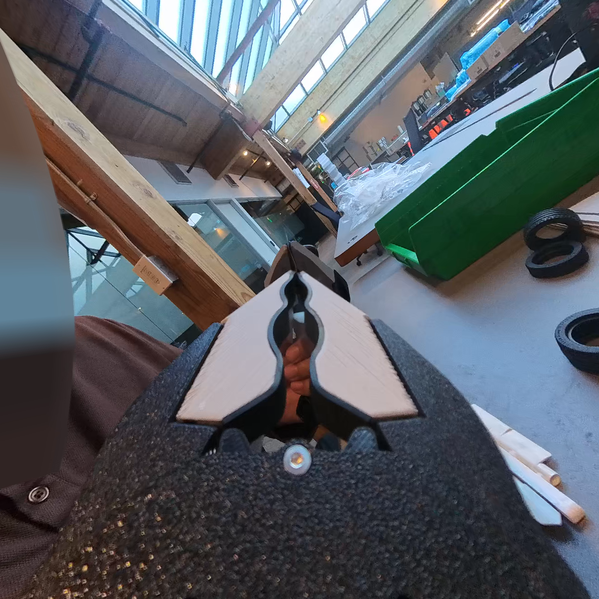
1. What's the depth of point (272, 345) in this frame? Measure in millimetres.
85 mm
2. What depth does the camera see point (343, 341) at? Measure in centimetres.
8.8 cm
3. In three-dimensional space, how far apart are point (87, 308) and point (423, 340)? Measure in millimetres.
3182 mm
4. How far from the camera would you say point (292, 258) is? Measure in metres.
0.168 m
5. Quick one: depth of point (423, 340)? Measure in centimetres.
31.0 cm
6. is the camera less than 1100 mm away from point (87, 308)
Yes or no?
no
